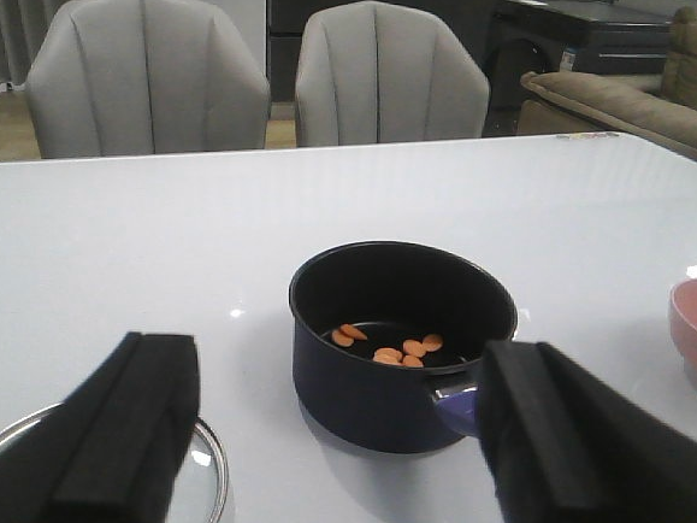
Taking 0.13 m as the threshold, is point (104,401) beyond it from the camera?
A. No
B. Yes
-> A
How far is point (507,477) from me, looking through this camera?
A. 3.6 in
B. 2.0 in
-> A
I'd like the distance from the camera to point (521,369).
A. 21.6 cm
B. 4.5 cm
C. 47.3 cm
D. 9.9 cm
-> D
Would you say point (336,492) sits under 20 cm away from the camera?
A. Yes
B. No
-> B
